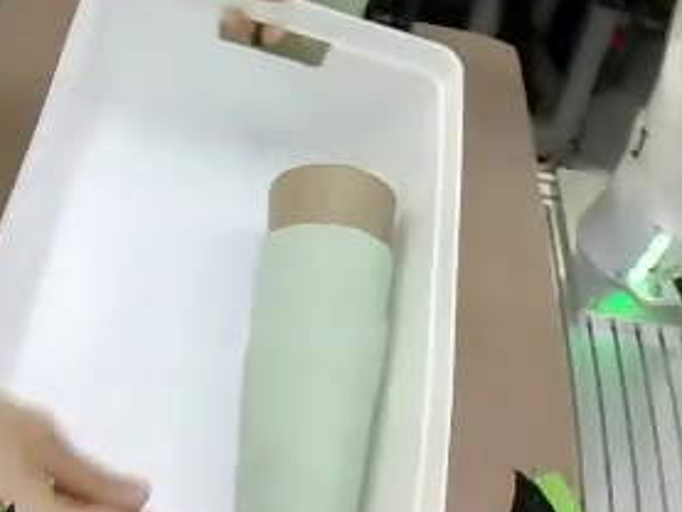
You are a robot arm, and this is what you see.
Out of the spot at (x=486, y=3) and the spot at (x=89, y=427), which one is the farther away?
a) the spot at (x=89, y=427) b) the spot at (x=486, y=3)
b
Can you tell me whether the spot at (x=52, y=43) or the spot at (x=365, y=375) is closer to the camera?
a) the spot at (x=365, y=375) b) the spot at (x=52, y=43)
a
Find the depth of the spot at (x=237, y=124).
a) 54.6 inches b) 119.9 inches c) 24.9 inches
c
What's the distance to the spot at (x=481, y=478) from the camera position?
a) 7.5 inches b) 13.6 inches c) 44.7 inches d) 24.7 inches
d
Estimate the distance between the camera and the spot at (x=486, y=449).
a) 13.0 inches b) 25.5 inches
b
